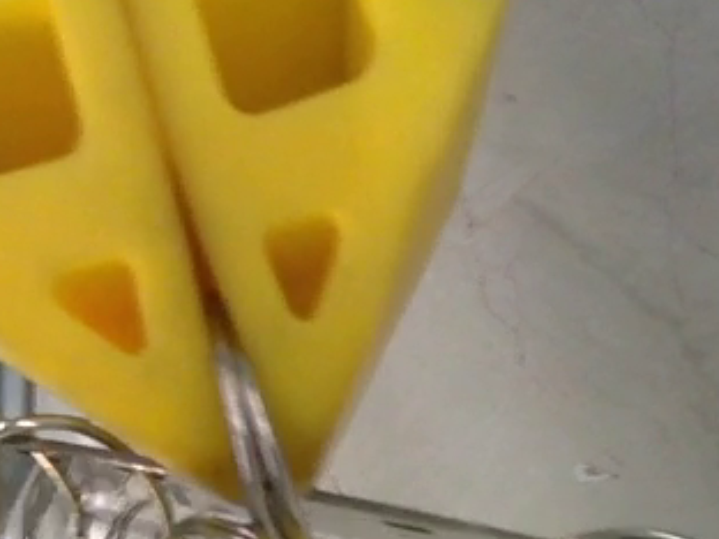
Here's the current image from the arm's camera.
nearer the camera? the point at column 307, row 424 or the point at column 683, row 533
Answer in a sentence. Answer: The point at column 307, row 424 is closest.
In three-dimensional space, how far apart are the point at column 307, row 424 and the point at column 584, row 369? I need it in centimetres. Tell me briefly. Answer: Close to 22.6 centimeters.
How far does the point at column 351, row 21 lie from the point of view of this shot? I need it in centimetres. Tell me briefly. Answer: Maybe 6.3 centimeters.
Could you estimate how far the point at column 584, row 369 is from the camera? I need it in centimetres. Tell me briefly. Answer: Around 27.5 centimeters.
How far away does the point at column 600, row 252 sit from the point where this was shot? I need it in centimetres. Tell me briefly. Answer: Roughly 29.5 centimeters.
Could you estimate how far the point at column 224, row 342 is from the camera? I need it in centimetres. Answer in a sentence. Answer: That's 5.9 centimeters.
